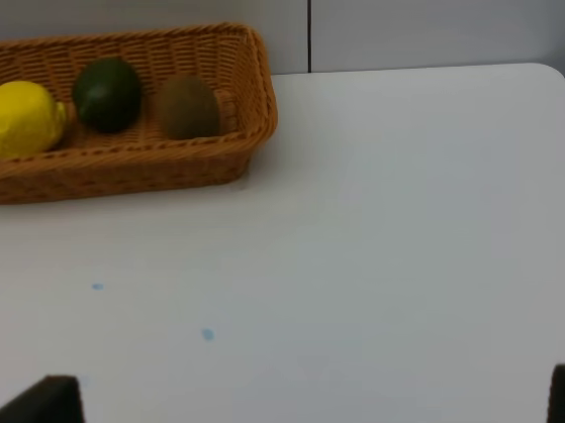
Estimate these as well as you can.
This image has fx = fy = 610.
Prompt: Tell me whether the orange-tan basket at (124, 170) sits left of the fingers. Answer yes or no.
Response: yes

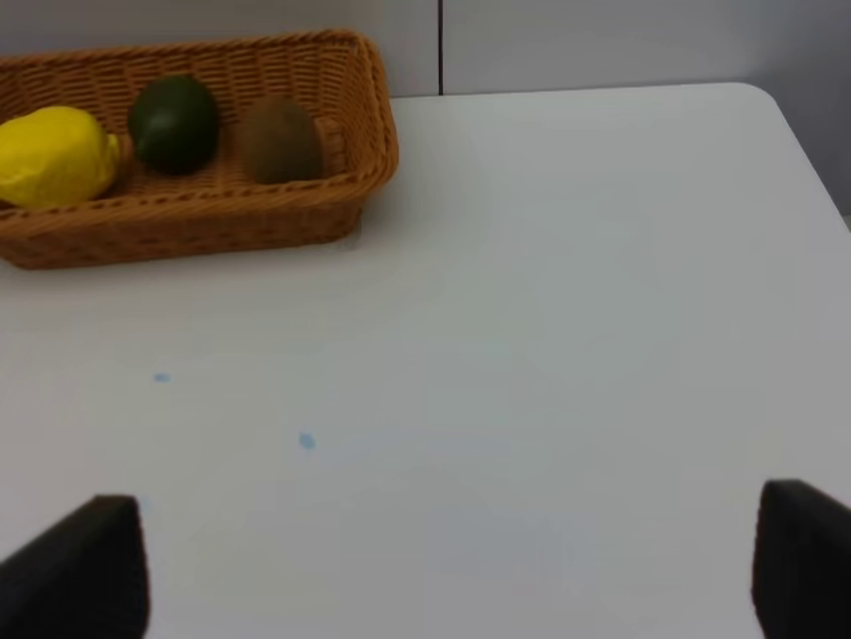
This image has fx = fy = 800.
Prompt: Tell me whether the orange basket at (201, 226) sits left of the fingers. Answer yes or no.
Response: yes

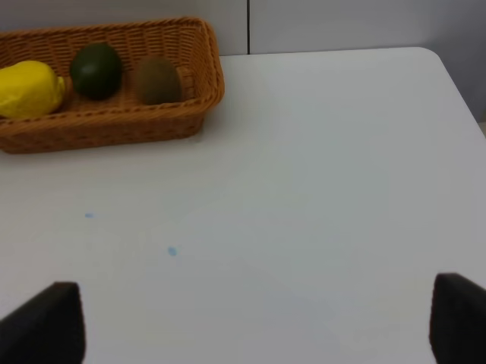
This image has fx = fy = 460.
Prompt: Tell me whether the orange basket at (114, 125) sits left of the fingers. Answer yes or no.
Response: yes

